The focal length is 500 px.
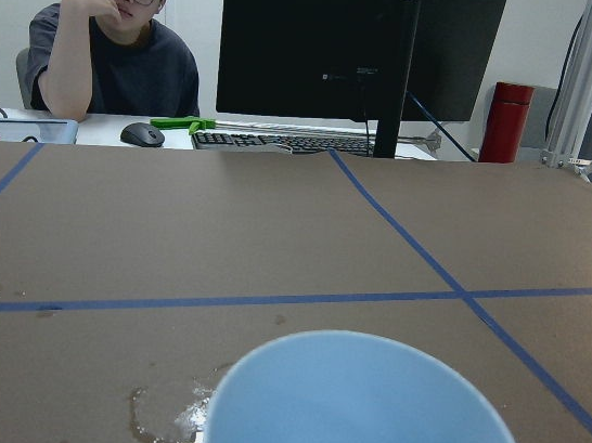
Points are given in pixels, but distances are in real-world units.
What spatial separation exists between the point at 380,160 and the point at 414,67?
25.0 cm

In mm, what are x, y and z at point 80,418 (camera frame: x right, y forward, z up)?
(-106, 244, -97)

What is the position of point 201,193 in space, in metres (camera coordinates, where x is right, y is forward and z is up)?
(-0.104, 0.552, 0.031)

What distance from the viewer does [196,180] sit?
0.59m

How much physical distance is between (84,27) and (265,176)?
70.2cm

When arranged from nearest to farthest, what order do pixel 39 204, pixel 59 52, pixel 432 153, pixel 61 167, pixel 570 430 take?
pixel 570 430 < pixel 39 204 < pixel 61 167 < pixel 59 52 < pixel 432 153

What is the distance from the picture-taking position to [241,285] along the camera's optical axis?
14.91 inches

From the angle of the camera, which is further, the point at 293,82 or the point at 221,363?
the point at 293,82

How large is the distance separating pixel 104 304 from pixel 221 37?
54.5 centimetres

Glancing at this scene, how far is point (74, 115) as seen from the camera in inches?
45.74

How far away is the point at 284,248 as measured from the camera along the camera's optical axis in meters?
0.45

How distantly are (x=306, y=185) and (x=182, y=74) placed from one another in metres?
0.96

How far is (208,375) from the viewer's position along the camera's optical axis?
0.28 metres

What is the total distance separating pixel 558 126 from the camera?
2.613 feet

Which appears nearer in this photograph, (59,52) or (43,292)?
(43,292)

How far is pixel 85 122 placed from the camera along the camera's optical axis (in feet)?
3.96

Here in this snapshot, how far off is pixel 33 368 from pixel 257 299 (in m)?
0.15

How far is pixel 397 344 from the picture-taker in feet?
0.60

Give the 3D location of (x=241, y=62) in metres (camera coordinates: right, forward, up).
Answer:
(-0.086, 0.789, 0.251)

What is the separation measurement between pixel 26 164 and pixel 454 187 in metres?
0.53

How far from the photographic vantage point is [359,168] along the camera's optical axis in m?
0.70

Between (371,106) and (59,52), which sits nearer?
(371,106)

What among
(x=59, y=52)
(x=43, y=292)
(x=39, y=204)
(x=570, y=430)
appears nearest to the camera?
(x=570, y=430)
